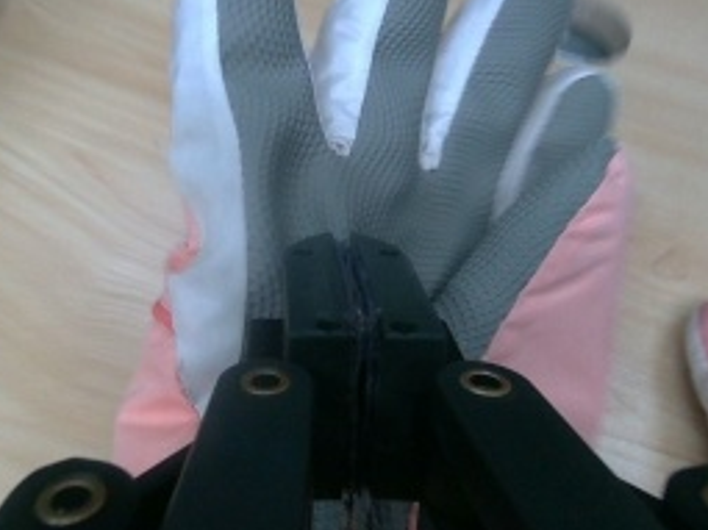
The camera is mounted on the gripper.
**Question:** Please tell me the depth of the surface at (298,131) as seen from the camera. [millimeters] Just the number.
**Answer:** 121

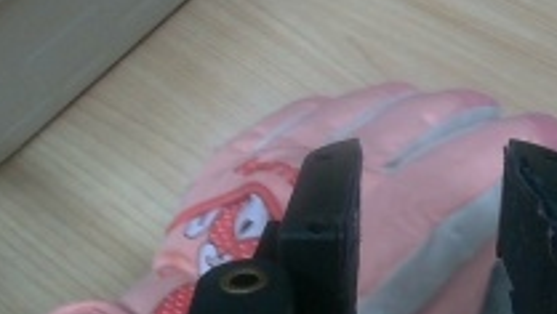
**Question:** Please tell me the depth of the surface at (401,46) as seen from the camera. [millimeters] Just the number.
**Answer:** 291

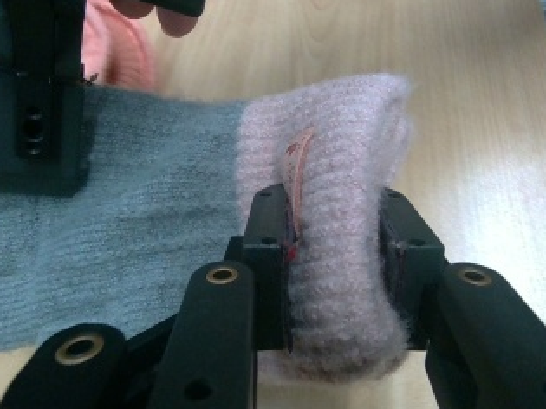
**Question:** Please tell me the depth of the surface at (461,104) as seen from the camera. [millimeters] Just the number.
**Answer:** 192

